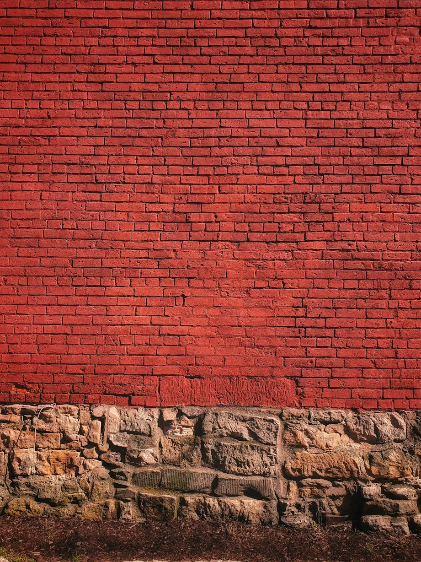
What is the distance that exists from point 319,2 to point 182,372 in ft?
11.0

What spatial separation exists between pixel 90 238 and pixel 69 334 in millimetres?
829

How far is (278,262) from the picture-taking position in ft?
11.8

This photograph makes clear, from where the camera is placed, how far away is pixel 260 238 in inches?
142

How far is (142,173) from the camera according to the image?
12.0 feet

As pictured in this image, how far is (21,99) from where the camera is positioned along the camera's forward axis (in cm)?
369

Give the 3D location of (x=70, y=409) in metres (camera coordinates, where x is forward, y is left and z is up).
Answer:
(3.56, 1.16, -1.06)

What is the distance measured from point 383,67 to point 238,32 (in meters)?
1.27

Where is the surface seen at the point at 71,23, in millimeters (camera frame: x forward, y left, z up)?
(3692, 1205, 2233)

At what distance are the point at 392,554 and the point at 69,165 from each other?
13.1 ft

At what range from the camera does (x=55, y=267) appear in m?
3.63

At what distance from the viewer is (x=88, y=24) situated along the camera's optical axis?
3.69 meters

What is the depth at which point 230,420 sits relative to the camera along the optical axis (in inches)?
138

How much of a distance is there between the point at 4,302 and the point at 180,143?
2.01 meters

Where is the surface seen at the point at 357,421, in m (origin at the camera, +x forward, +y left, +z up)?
(3.49, -1.19, -1.14)

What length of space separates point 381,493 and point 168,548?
173 centimetres

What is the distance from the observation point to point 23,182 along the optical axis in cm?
368

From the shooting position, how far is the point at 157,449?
3.53m
